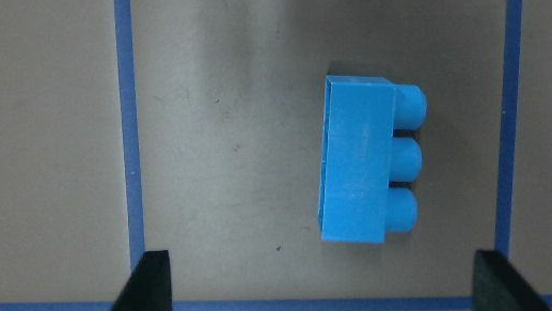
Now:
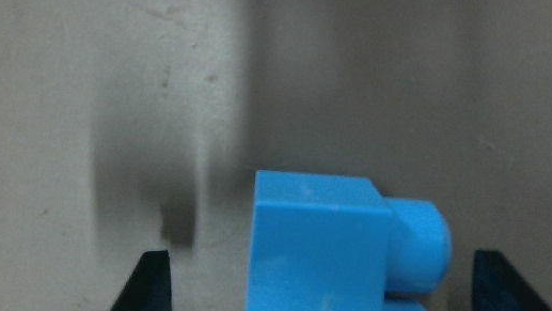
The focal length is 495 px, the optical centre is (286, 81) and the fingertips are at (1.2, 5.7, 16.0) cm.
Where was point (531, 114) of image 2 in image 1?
[469, 39]
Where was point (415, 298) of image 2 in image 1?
[409, 135]
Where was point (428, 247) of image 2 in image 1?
[416, 106]
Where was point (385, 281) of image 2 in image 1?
[394, 123]
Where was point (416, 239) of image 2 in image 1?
[410, 102]
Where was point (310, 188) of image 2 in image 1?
[354, 79]
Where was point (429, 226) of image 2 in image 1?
[416, 96]
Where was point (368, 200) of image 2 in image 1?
[384, 82]
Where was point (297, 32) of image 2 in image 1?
[335, 2]
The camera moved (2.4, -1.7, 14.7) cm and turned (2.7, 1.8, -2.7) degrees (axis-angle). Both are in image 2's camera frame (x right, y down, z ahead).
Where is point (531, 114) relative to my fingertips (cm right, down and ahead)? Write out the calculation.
In image 1: (469, 39)
Lens distortion: small
With the camera's turn undone = (469, 39) rotated by (-2.7, -1.8, 2.7) degrees = (452, 71)
Parallax in x = 452 - 531 = -79 px
Pixels from centre = 452 - 286 = 166 px
Depth = (focal length * move right - pixels from centre * move ahead) / parallax = (495 * 2.4 - 166 * 14.7) / (-79) = (1188 - 2440.2) / (-79) = -1252.2 / (-79) = 15.9 cm
Right of the camera = (x - centre x) * depth / focal length = (531 - 286) * 15.9 / 495 = 7.9 cm
Down from the camera = (y - centre y) * depth / focal length = (114 - 81) * 15.9 / 495 = 1.1 cm
Offset = (right, down, depth) - fingertips = (7.9, 1.1, 15.9) - (1.2, 5.7, 16.0) = (6.7, -4.6, -0.1) cm
Would the fingertips close on that exact spot? no
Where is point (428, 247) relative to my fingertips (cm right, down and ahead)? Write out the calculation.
In image 1: (416, 106)
Lens distortion: small
With the camera's turn undone = (416, 106) rotated by (-2.7, -1.8, 2.7) degrees = (398, 135)
Parallax in y = 135 - 247 = -112 px
Pixels from centre = 135 - 81 = 54 px
Depth = (focal length * move down - pixels from centre * move ahead) / parallax = (495 * (-1.7) - 54 * 14.7) / (-112) = (-841.5 - 793.8) / (-112) = -1635.3 / (-112) = 14.6 cm
Right of the camera = (x - centre x) * depth / focal length = (428 - 286) * 14.6 / 495 = 4.2 cm
Down from the camera = (y - centre y) * depth / focal length = (247 - 81) * 14.6 / 495 = 4.9 cm
Offset = (right, down, depth) - fingertips = (4.2, 4.9, 14.6) - (1.2, 5.7, 16.0) = (3.0, -0.8, -1.4) cm
Would the fingertips close on that exact spot? maybe
